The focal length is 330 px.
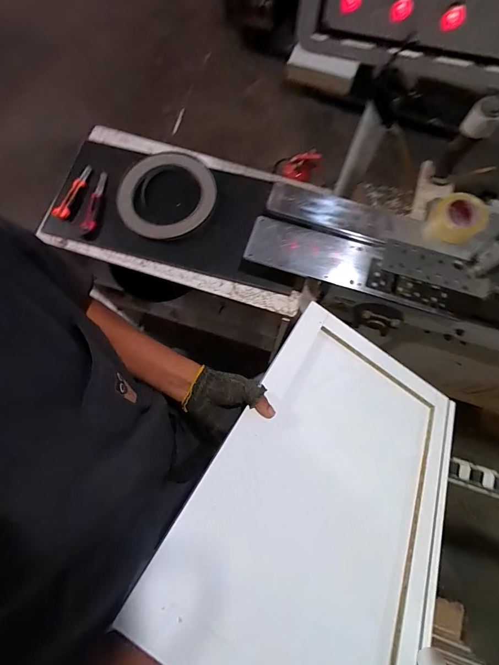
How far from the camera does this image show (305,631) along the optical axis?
1.315 feet

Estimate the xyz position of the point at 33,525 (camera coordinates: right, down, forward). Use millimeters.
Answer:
(-160, 144, 249)

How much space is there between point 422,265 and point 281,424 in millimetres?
506

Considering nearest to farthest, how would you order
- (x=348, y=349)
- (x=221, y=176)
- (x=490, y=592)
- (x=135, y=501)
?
(x=135, y=501) < (x=348, y=349) < (x=221, y=176) < (x=490, y=592)

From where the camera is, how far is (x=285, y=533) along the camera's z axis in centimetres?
46.2

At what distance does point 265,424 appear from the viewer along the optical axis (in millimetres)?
521

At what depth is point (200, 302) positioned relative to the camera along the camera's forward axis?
110.6 cm

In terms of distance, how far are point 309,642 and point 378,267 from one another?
0.707 m

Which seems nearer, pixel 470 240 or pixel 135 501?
pixel 135 501

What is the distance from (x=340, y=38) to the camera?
0.587m

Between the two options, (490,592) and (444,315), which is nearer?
(444,315)

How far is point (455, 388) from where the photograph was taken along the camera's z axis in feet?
4.233

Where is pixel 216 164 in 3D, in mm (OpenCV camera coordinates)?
(-98, -503, 1004)

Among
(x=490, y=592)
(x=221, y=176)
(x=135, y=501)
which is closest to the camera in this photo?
(x=135, y=501)

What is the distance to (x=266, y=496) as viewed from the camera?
0.478 meters

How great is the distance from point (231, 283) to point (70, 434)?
649 millimetres

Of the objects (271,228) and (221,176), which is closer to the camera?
(271,228)

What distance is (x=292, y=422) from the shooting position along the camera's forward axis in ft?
1.786

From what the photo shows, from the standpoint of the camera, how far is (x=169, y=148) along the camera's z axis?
3.349 feet

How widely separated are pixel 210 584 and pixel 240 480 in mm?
122

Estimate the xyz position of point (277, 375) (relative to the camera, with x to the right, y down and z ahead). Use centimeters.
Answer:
(4.9, 7.4, 58.0)

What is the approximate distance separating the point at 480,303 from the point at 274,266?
0.464 meters

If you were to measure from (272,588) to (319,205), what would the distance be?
2.581 ft
